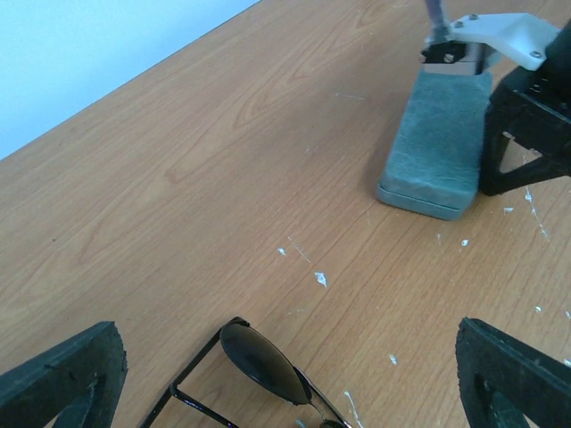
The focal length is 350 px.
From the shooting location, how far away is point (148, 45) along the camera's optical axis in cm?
49.8

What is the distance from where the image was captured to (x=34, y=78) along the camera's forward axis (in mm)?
410

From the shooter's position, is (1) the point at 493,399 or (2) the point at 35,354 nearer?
(1) the point at 493,399

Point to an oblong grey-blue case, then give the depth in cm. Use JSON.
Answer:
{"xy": [438, 143], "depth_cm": 27.3}

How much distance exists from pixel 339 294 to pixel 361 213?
0.073 meters

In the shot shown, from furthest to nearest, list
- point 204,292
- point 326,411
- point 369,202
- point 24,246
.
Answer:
point 24,246 > point 369,202 > point 204,292 > point 326,411

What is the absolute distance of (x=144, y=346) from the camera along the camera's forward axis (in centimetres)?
24.0

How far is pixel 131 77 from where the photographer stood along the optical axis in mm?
500

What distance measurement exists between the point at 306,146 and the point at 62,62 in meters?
0.329

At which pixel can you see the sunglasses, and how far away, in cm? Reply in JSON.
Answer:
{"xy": [262, 361], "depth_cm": 18.9}

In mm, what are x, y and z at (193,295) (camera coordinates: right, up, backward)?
(-66, -60, -259)

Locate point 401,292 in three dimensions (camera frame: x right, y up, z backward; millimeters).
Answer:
(81, -53, -239)

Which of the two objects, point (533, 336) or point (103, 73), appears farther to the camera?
point (103, 73)

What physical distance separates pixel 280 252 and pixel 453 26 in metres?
0.195

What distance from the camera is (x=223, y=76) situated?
17.25 inches

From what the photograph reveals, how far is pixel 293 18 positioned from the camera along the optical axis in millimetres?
510

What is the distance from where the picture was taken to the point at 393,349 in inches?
8.58

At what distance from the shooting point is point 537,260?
24.0cm

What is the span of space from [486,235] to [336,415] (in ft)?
0.548
